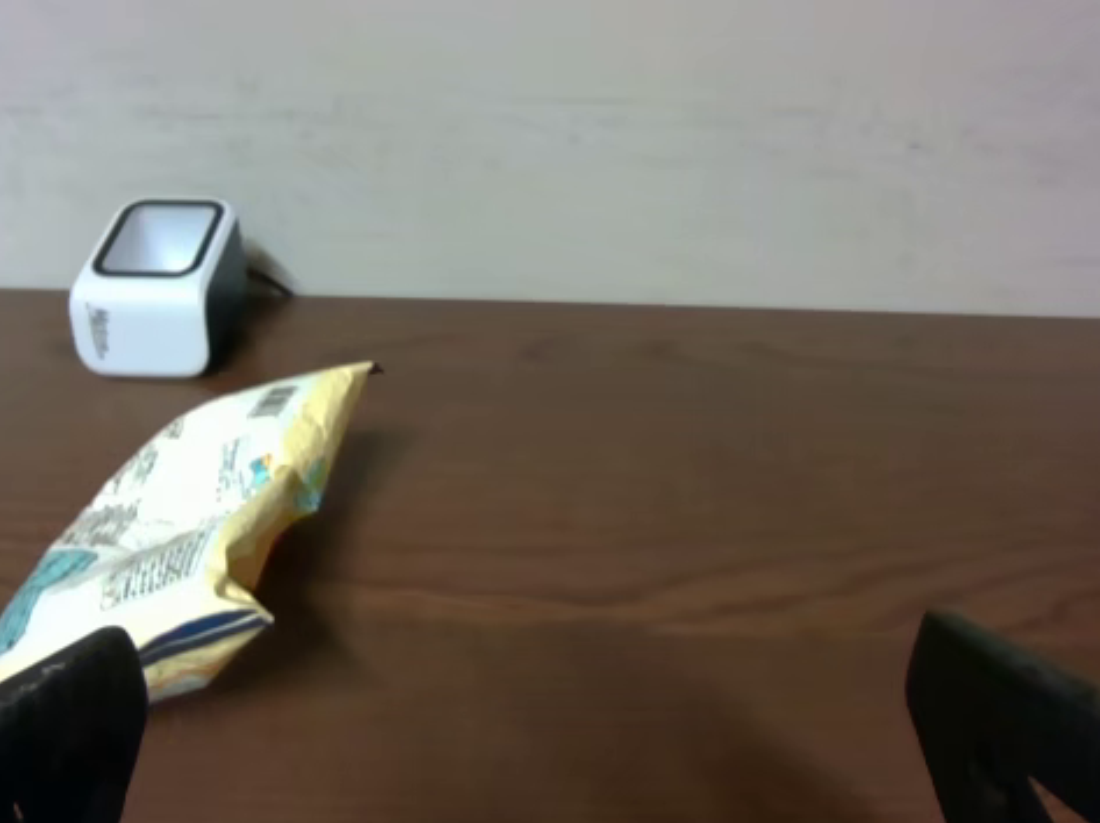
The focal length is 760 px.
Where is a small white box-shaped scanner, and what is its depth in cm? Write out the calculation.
Location: (161, 280)
Edges: (73, 288), (243, 288)
Size in the image = 243 - 73 = 170 px
Real size: about 10.6 cm
Depth = focal length * real size / size in the image = 760 * 10.6 / 170 = 47.4 cm
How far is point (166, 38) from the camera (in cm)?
52.1
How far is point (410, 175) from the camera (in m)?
0.563
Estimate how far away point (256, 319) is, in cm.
57.5
